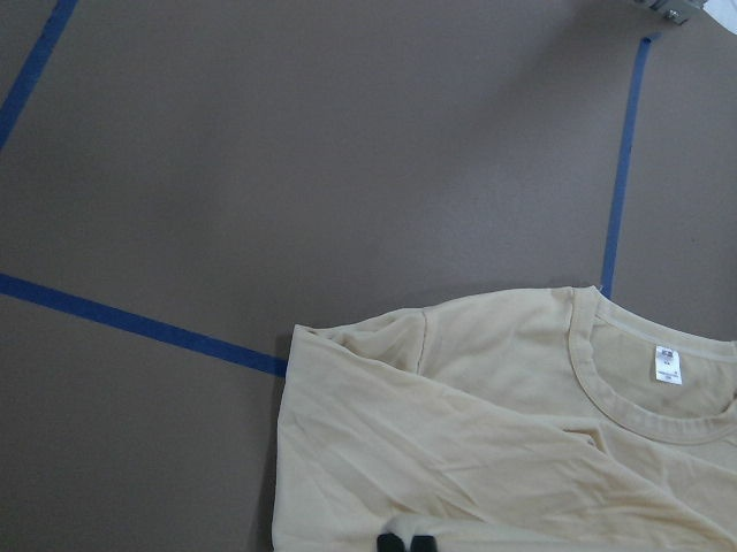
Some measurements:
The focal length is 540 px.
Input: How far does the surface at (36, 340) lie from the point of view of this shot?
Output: 28.3 centimetres
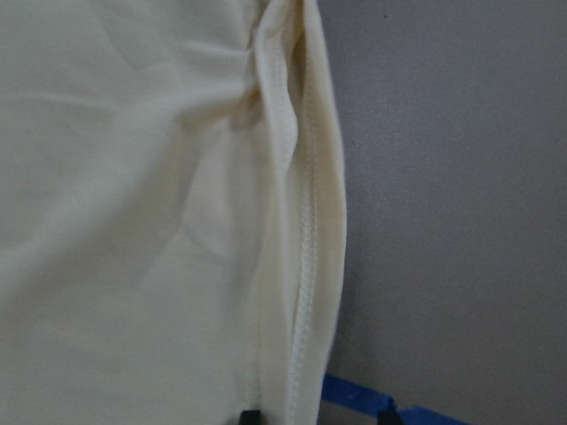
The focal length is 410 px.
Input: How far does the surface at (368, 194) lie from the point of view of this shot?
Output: 19.0 centimetres
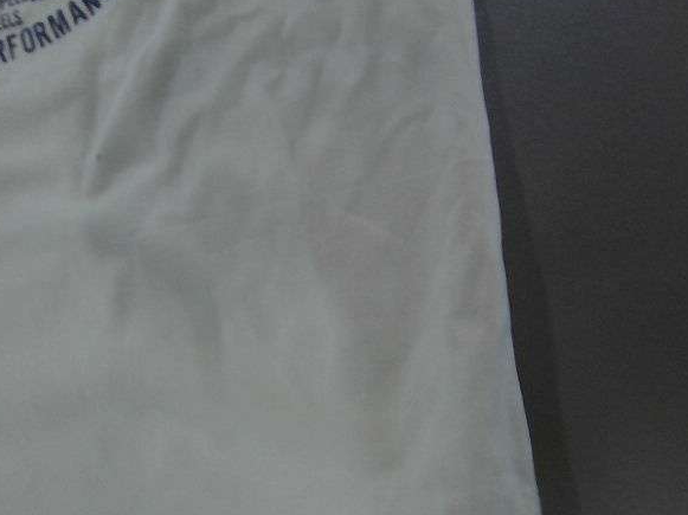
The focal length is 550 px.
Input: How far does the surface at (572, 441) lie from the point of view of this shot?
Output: 18.7 centimetres
